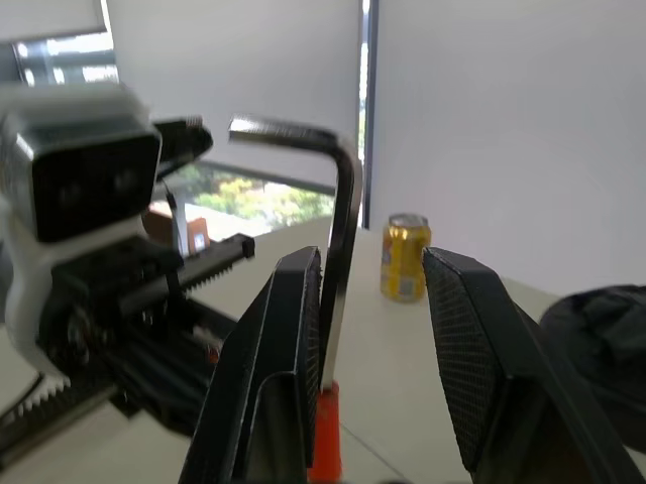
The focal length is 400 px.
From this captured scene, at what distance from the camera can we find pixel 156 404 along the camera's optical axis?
0.11 meters

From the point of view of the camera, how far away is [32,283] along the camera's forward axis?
0.13 metres

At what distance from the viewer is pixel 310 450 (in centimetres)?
6.6

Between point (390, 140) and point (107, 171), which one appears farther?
point (390, 140)

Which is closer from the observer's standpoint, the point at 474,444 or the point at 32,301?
the point at 474,444

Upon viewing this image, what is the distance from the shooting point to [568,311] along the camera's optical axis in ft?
1.40

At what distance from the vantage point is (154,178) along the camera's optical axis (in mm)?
142

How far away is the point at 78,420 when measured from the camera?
0.13 metres

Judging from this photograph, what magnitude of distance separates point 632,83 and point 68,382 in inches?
28.64

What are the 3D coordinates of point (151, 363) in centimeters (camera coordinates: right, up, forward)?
(-5.2, -3.8, 12.4)

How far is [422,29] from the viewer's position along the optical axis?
773 mm

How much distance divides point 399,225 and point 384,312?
0.380 feet

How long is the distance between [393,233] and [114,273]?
1.373 ft

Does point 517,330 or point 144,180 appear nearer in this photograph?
point 517,330

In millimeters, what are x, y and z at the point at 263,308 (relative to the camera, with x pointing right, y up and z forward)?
(-10, -12, 74)

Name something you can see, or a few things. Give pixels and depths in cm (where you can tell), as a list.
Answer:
- loose hex key (342, 253): 8.9 cm
- holder (325, 435)

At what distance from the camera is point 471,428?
6.8cm

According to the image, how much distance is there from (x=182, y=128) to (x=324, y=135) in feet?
0.29
